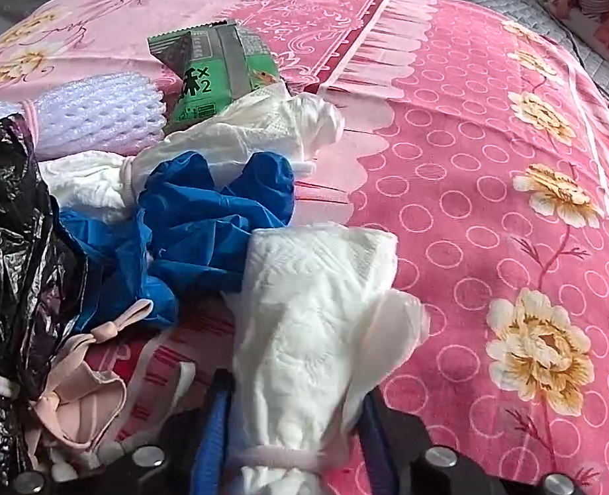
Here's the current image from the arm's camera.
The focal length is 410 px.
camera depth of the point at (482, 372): 12 centimeters
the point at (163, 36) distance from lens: 21 centimeters
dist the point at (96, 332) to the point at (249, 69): 16 centimeters
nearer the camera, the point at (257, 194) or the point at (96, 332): The point at (96, 332)
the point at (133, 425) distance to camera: 12 centimeters
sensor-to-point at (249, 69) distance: 21 centimeters
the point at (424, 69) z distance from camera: 25 centimeters
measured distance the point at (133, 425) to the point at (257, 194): 9 centimeters
